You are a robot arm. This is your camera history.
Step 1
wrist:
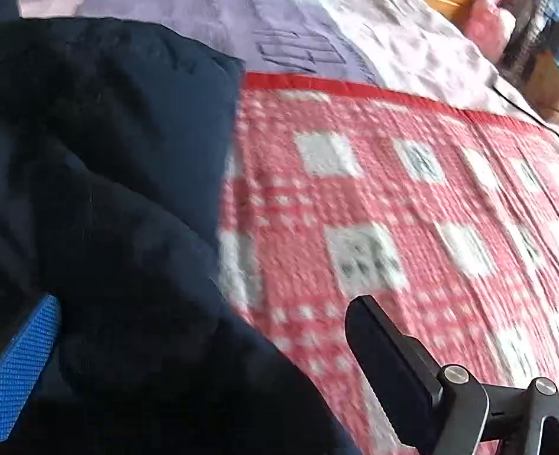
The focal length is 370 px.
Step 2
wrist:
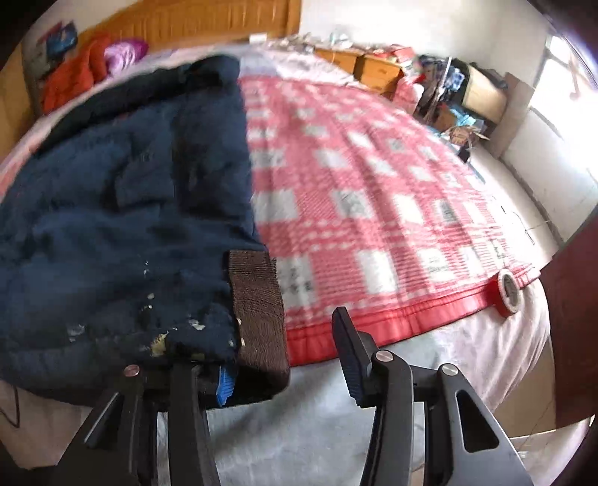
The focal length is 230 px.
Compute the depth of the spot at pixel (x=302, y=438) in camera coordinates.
Roughly 113 millimetres.

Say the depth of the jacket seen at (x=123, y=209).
178 millimetres, roughly.

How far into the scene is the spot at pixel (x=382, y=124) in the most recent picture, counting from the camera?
The depth is 405 millimetres.

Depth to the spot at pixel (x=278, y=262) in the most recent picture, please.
That's 189 millimetres.

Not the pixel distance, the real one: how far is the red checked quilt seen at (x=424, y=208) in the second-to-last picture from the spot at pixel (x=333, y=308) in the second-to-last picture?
Estimated: 103 millimetres.

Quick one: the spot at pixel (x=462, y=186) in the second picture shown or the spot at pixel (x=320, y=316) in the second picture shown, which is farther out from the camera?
the spot at pixel (x=462, y=186) in the second picture shown

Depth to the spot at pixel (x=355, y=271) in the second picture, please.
Maybe 192 millimetres.

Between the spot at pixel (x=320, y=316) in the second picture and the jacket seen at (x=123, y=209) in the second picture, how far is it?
It's about 206 millimetres.

